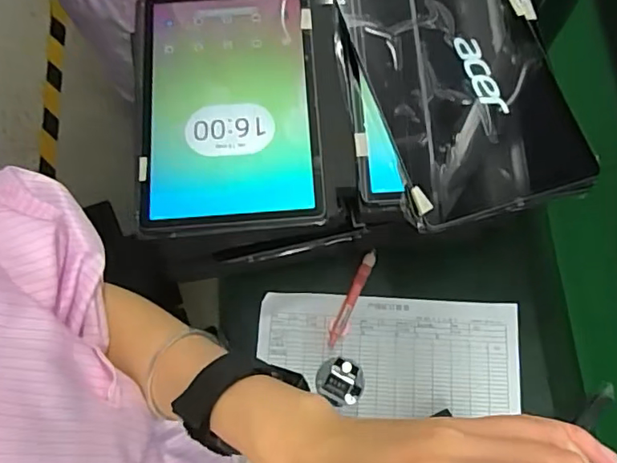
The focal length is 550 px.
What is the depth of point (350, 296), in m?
0.62
